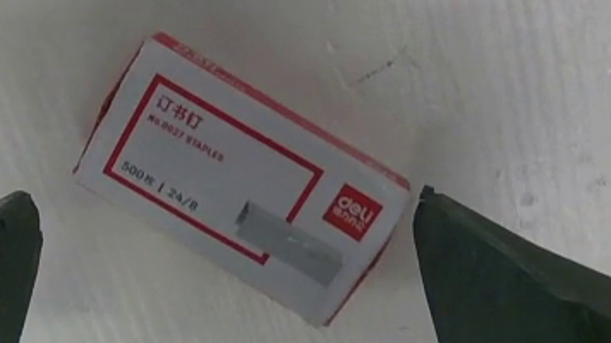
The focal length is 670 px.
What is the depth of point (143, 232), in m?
0.171
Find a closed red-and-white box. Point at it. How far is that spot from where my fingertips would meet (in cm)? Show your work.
Where the fingertips would meet: at (227, 207), depth ≈ 14.9 cm
Closed red-and-white box: at (241, 180), depth ≈ 15.1 cm
Ahead = object depth - fingertip depth = 15.1 - 14.9 = 0.2 cm
Right of the fingertips ≈ 0.3 cm
Down from the fingertips ≈ -0.6 cm
Total distance = sqrt(ahead^2 + right^2 + down^2) = sqrt(0.2^2 + 0.3^2 + (-0.6)^2) = 0.7 cm
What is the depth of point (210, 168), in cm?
15.1
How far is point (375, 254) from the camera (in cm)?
15.0
